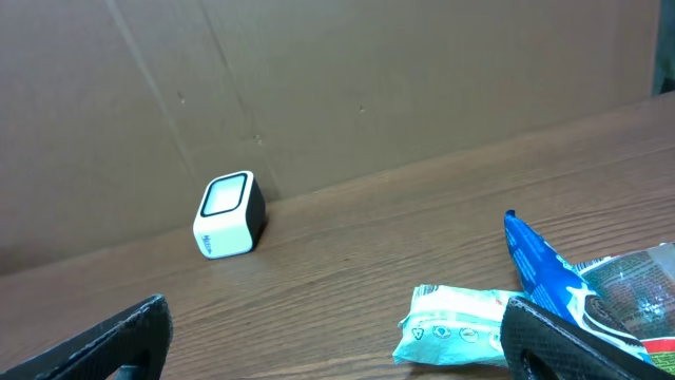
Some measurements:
Measured from the camera, the scanner at <229, 214> is 50.9 cm away.
The blue packet at <538, 265> lies at roughly 24.7 cm from the camera.
The scene depth at the surface at <110, 15> is 53.4 cm.
The z-distance from the camera to the surface at <583, 200> is 38.9 cm.
In this image, the depth of the teal packet at <459, 327> is roughly 24.7 cm.
In camera coordinates, the surface at <440, 95> has a depth of 57.6 cm.
